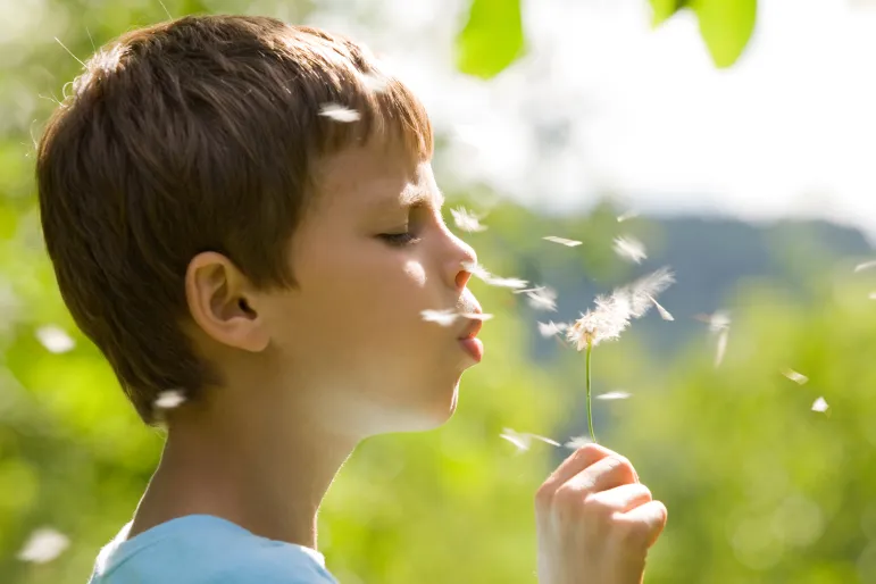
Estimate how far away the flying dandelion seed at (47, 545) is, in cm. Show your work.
Opposite edges: (22, 546), (69, 546)
Real size ≈ 2.2 cm
Size in pixels = 69 − 22 = 47 px
Focal length ≈ 3180 px
Depth = focal length × real size ÷ size in pixels = 3180 × 2.2 ÷ 47 = 148.9 cm
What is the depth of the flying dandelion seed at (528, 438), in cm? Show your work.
Opposite edges: (500, 433), (560, 446)
Real size ≈ 2.7 cm
Size in pixels = √((560 − 500)² + (446 − 433)²) = 61 px
Depth = focal length × real size ÷ size in pixels = 3180 × 2.7 ÷ 61 = 140.8 cm
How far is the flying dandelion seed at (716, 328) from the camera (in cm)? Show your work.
Opposite edges: (699, 314), (719, 365)
Real size ≈ 2.4 cm
Size in pixels = √((719 − 699)² + (365 − 314)²) = 55 px
Depth = focal length × real size ÷ size in pixels = 3180 × 2.4 ÷ 55 = 138.8 cm
